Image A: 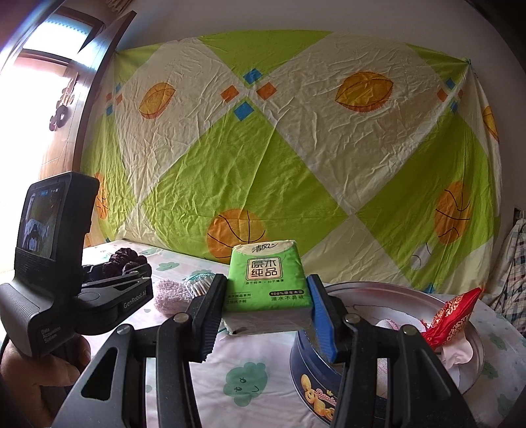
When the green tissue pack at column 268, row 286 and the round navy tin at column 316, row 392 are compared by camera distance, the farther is the round navy tin.
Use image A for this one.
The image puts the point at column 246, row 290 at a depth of 10.7 centimeters.
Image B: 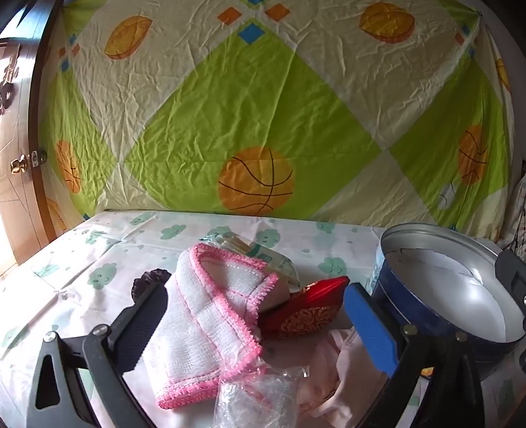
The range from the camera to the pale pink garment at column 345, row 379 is 10.8 centimeters.
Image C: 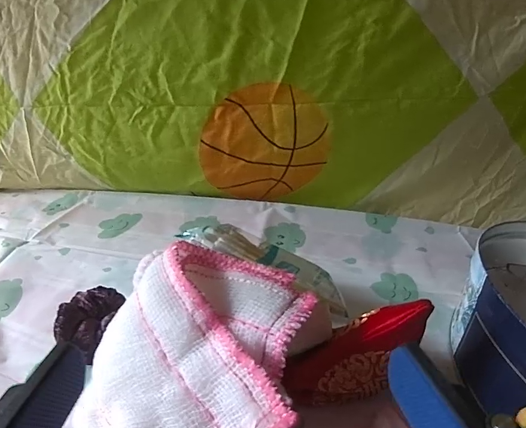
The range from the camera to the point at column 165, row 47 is 36.0 centimeters.
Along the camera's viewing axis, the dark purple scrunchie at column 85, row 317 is 20.8 centimeters out.
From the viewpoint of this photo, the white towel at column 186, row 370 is 14.9 centimeters away.
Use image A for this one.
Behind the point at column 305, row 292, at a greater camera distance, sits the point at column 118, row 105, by 38.1 centimeters.
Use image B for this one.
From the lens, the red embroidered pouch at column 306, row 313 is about 16.6 centimeters away.
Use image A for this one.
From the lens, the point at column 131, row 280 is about 13.5 centimeters away.
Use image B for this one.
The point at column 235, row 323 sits 13.3 centimeters from the camera.
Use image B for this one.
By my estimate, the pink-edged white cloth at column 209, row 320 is 14.1 centimeters from the camera.
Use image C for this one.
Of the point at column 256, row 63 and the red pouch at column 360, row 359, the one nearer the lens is the red pouch at column 360, row 359.
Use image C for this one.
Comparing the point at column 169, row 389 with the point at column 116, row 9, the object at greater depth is the point at column 116, row 9.
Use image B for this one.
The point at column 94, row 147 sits 38.9 centimeters from the camera.
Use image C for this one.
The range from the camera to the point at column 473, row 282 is 22.0 centimeters.
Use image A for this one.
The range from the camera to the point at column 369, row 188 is 38.2 centimeters.
